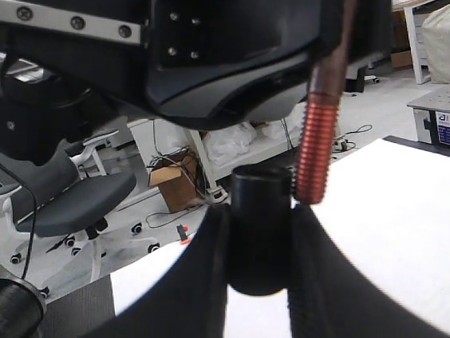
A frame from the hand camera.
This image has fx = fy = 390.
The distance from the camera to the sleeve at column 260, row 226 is 4.0 inches.
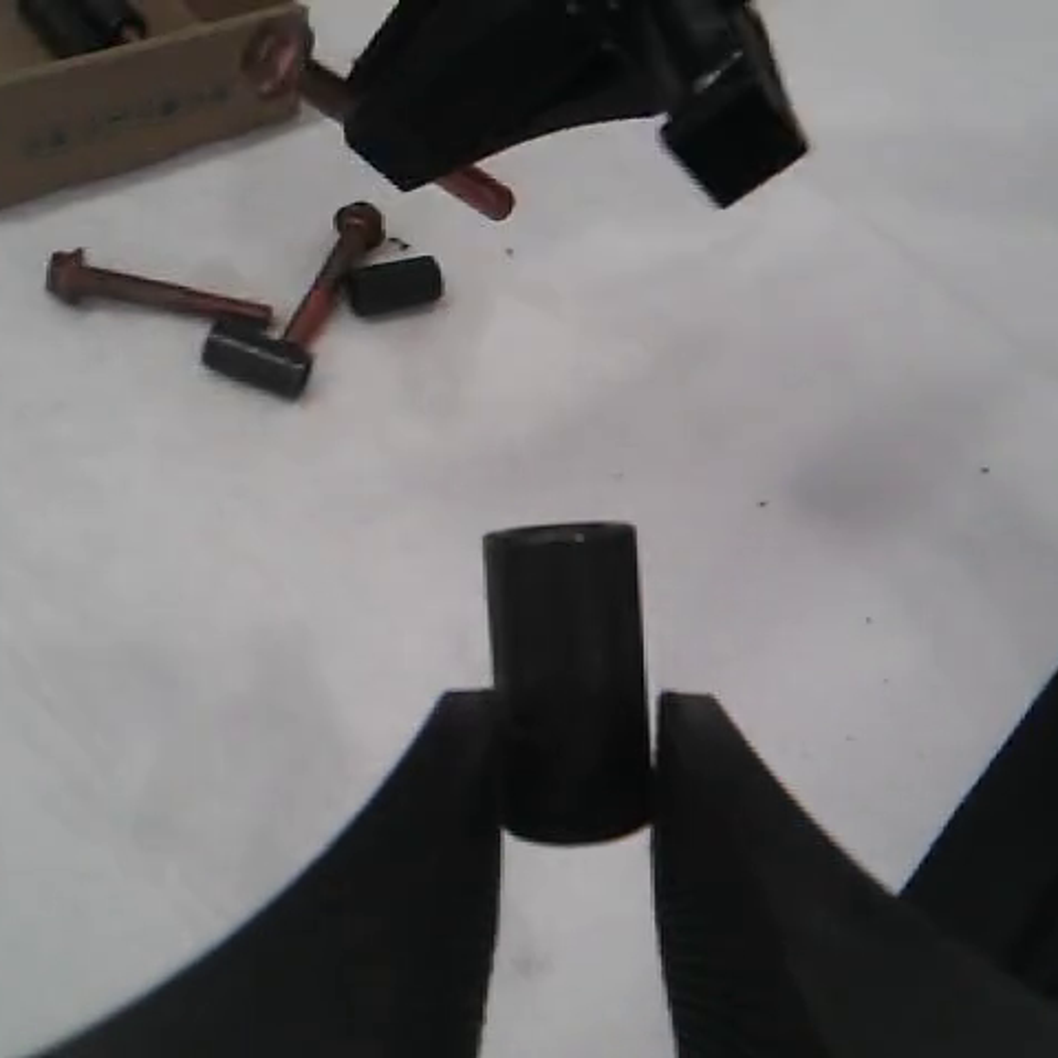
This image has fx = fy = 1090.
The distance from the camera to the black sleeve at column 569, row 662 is 4.6 inches.
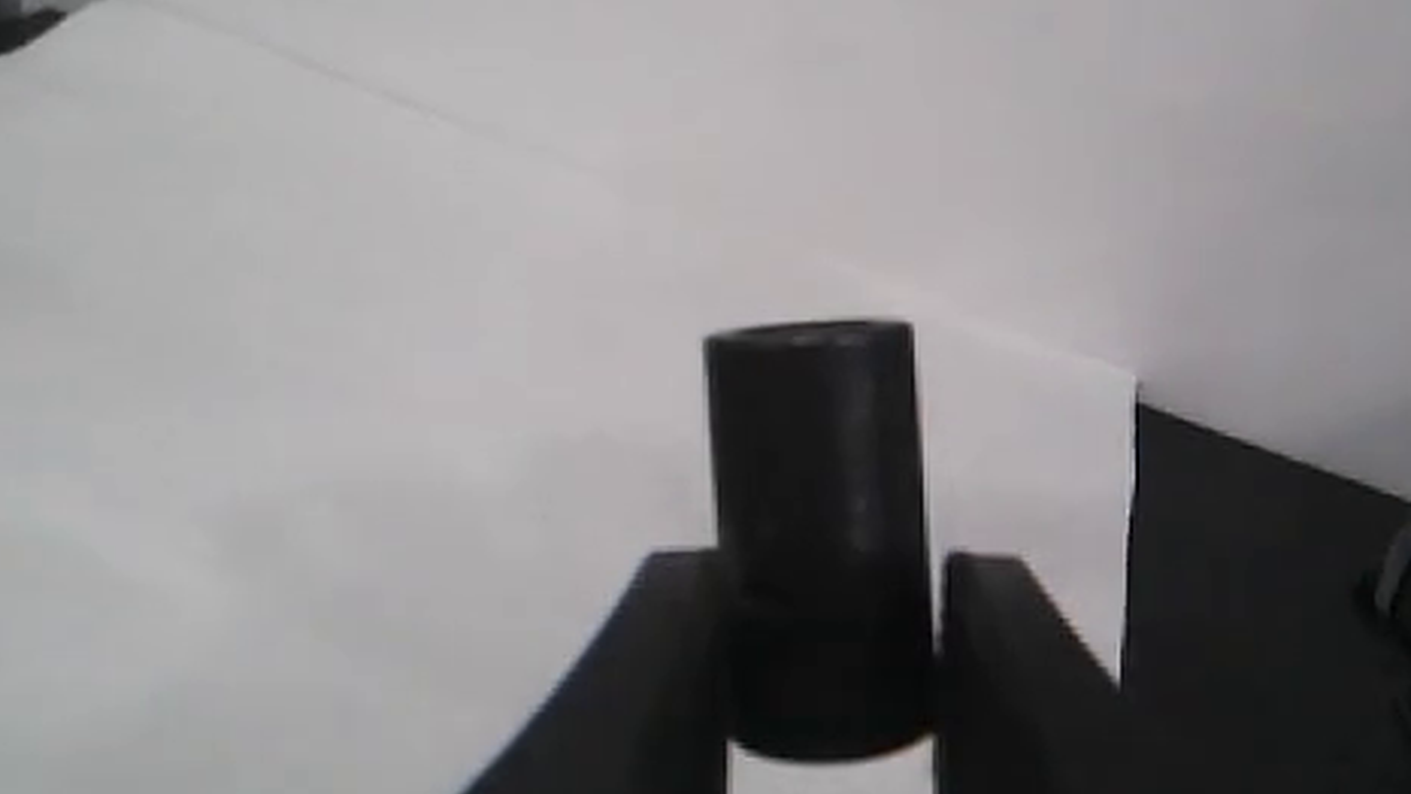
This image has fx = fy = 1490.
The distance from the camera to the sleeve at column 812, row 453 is 4.5 inches.
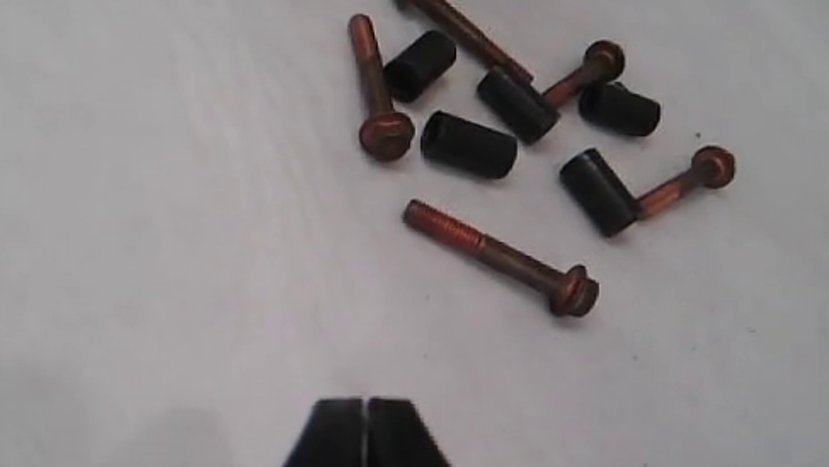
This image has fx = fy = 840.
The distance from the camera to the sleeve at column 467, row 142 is 12.5 inches.
